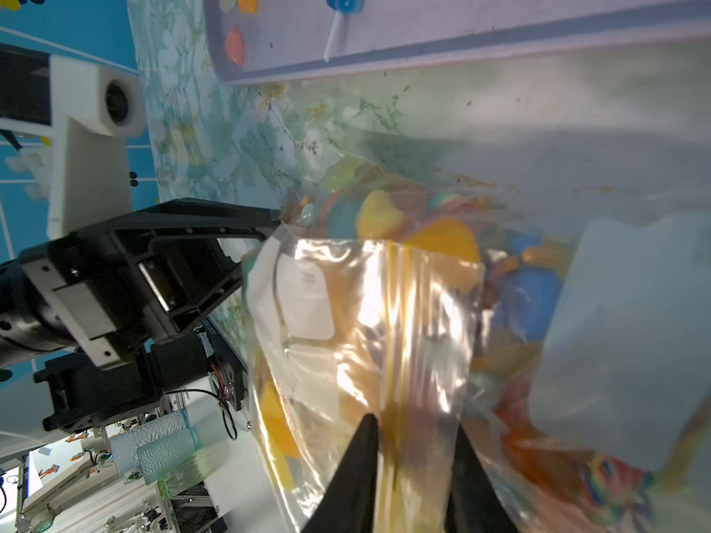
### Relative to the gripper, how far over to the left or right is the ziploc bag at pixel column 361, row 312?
left by 12 mm

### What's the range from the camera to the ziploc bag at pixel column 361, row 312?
approx. 93 mm

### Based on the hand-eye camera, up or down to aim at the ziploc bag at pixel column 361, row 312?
up

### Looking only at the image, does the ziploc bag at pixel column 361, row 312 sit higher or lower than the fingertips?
higher

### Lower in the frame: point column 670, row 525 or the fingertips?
point column 670, row 525

